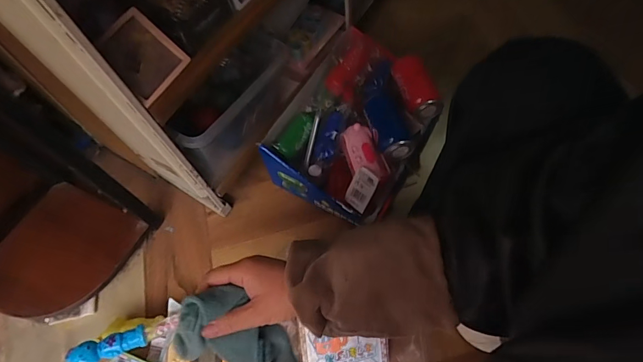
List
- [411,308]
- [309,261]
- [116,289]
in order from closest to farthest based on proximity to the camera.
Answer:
[411,308] → [309,261] → [116,289]

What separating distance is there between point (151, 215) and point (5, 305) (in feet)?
0.918

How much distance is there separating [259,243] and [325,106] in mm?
296

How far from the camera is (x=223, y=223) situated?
0.775 meters

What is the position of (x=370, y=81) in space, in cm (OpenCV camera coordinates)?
(9.5, -19.3, 74.2)

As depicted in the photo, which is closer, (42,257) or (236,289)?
(236,289)

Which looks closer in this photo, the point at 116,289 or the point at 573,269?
the point at 573,269

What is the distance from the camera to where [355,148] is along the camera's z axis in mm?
695

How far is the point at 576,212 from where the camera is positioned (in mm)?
250

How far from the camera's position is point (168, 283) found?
0.734 metres

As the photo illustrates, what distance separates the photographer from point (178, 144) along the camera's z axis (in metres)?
0.585

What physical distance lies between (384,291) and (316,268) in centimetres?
6.7

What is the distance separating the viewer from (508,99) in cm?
36.6

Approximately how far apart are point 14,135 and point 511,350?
3.167ft

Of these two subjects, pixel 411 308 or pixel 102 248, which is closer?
pixel 411 308

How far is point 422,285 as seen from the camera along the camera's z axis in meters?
0.335

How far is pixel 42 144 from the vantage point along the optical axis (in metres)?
0.851

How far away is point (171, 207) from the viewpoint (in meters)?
0.812

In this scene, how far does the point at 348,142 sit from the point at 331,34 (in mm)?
257

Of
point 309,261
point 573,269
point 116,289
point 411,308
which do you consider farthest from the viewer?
point 116,289

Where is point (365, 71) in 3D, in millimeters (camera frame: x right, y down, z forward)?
(85, -213, 745)

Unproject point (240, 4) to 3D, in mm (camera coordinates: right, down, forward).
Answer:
(-112, -248, 544)

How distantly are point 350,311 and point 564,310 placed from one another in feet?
0.547
